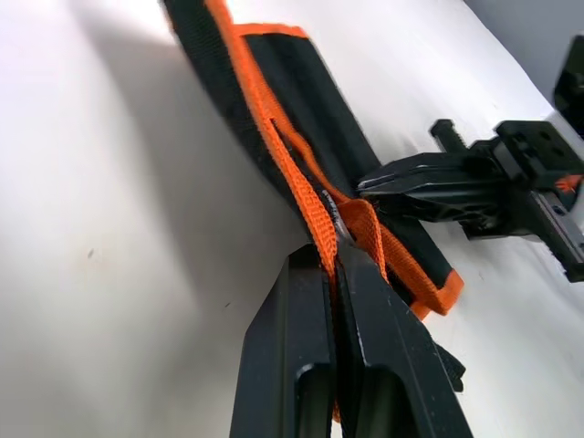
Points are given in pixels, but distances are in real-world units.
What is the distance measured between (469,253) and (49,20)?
245mm

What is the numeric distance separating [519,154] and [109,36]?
19.0 centimetres

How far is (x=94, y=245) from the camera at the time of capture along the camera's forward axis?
108 mm

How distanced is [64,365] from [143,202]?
0.054 m

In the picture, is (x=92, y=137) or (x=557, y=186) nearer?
(x=92, y=137)

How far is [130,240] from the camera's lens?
0.114 meters

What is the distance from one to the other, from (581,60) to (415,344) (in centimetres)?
16.3

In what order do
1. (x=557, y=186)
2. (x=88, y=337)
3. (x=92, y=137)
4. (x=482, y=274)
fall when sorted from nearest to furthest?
(x=88, y=337) → (x=92, y=137) → (x=557, y=186) → (x=482, y=274)

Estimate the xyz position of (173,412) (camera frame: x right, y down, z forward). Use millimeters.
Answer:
(-31, 51, 94)

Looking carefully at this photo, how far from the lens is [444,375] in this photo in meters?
0.058

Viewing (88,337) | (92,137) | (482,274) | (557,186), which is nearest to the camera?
(88,337)

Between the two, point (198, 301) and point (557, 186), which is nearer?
point (198, 301)

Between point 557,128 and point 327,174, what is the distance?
0.119m

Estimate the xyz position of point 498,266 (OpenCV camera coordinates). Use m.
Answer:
(0.138, 0.033, 0.236)

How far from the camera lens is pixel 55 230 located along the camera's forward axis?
10.5 centimetres

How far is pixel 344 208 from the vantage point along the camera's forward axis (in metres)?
0.150

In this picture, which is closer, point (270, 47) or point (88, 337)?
point (88, 337)

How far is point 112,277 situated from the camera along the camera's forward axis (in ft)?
0.349

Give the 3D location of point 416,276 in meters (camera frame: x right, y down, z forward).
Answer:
(0.055, 0.026, 0.158)

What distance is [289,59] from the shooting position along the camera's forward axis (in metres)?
0.184

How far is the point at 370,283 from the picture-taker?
0.236 ft

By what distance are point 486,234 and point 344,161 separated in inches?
3.67

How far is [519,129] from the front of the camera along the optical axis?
0.569ft
